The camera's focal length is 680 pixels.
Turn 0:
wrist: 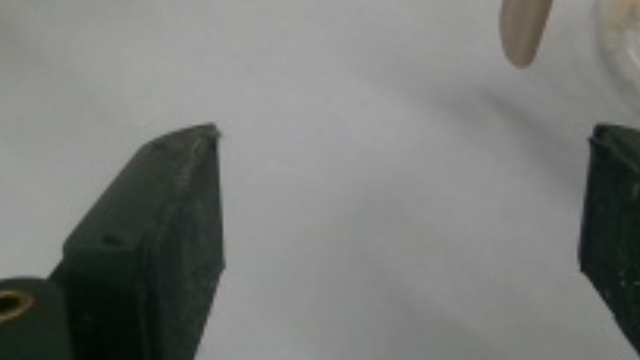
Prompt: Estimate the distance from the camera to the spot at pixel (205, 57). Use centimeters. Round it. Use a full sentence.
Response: The distance from the camera to the spot at pixel (205, 57) is 21 centimetres.

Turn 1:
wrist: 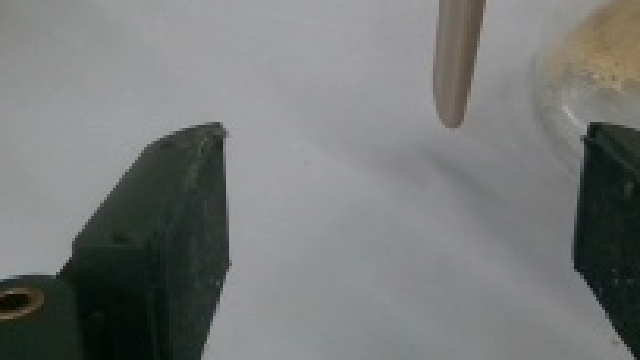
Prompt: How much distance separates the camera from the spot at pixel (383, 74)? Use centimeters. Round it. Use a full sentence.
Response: Looking through the camera, the spot at pixel (383, 74) is about 21 centimetres away.

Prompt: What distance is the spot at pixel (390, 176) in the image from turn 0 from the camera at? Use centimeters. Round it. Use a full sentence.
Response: The camera's distance to the spot at pixel (390, 176) in the image from turn 0 comes out to 18 centimetres.

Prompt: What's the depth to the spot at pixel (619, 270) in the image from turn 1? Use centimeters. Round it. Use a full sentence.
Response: Looking through the camera, the spot at pixel (619, 270) in the image from turn 1 is about 9 centimetres away.

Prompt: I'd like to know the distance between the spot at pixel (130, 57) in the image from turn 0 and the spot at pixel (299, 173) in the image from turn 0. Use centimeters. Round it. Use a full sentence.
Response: A straight line from the spot at pixel (130, 57) in the image from turn 0 to the spot at pixel (299, 173) in the image from turn 0 would be 7 centimetres long.

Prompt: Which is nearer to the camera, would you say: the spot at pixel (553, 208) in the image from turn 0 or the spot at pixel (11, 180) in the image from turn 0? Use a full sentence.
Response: Between the spot at pixel (553, 208) in the image from turn 0 and the spot at pixel (11, 180) in the image from turn 0, the lens is nearest to the spot at pixel (553, 208) in the image from turn 0.

